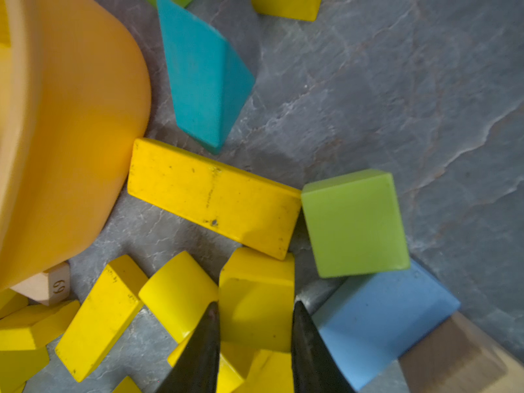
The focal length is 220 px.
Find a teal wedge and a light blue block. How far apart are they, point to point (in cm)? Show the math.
Teal wedge: pixel (205, 78), depth ~ 8.5 cm
Light blue block: pixel (378, 313), depth ~ 9.0 cm
Difference in the image plane ~ 11.1 cm
Depth difference = 9.0 - 8.5 = 0.5 cm
Straight-line distance = sqrt(difference in the image plane**2 + depth difference**2) = sqrt(11.1**2 + 0.5**2) = 11.1 cm
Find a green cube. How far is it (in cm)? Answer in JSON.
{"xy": [355, 222], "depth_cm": 7.5}
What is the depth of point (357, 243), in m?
0.076
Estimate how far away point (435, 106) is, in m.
0.089
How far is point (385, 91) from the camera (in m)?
0.093
